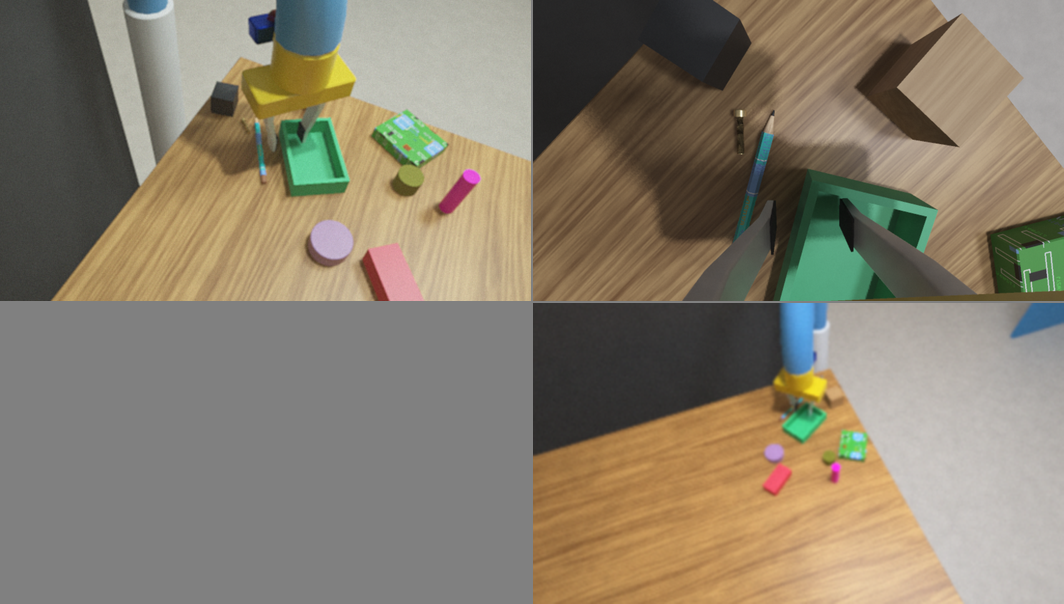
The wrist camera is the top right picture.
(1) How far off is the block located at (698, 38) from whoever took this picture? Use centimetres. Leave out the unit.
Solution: 11
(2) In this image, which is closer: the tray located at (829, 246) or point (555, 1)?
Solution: tray located at (829, 246)
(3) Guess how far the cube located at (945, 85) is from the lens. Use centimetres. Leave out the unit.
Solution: 11
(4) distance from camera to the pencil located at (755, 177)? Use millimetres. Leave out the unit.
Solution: 145
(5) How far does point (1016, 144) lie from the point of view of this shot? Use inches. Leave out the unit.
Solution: 6
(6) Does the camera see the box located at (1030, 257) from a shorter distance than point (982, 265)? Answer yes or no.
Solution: yes
